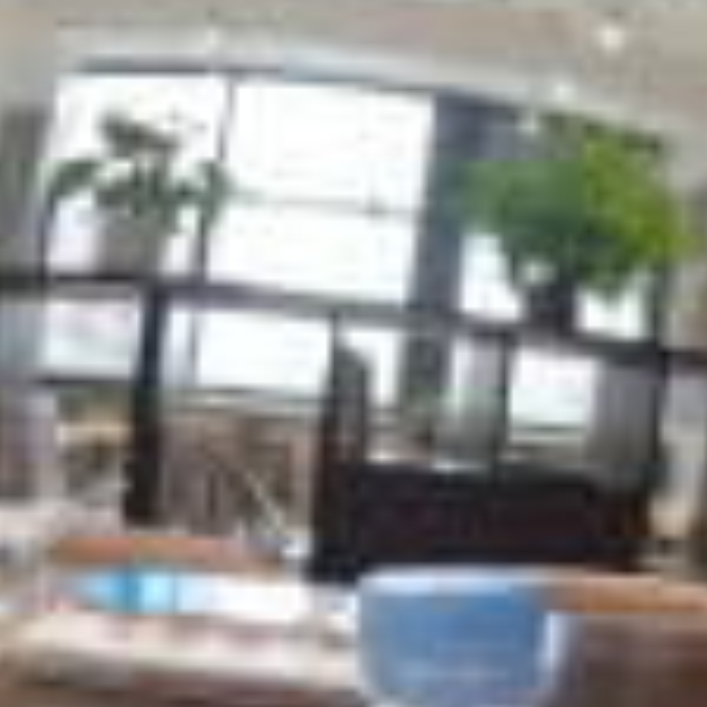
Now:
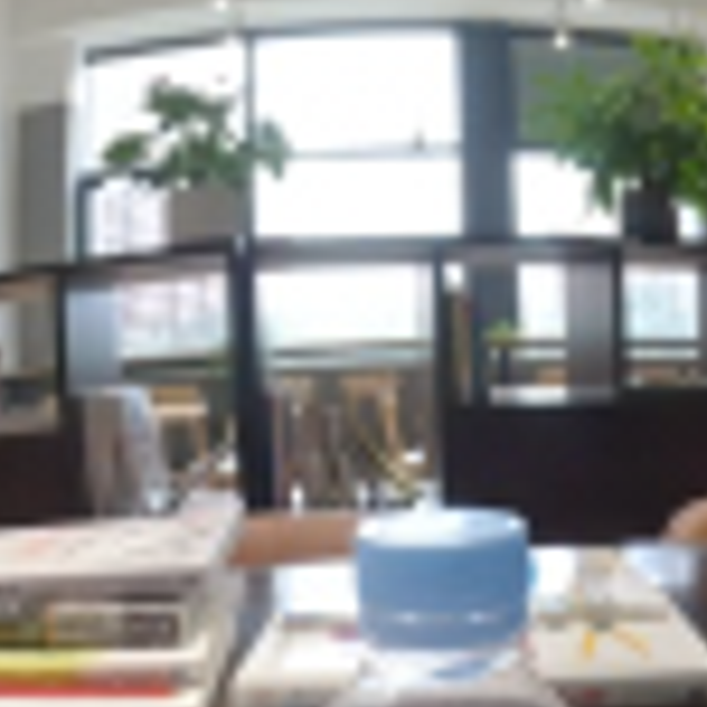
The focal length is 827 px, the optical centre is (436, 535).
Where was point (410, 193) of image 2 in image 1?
[359, 252]
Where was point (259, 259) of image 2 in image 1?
[175, 294]
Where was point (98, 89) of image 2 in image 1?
[82, 101]
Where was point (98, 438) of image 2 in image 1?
[6, 439]
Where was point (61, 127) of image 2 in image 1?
[41, 131]
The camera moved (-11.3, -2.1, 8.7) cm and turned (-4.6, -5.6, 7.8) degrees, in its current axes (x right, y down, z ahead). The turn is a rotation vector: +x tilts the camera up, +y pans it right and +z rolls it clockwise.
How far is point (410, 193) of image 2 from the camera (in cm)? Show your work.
Match in image 1: (359, 252)
Lens distortion: too large to triangulate
Depth by eye: about 616.1 cm
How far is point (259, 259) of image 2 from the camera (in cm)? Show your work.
Match in image 1: (175, 294)
Lens distortion: too large to triangulate
Depth by eye: about 158.0 cm
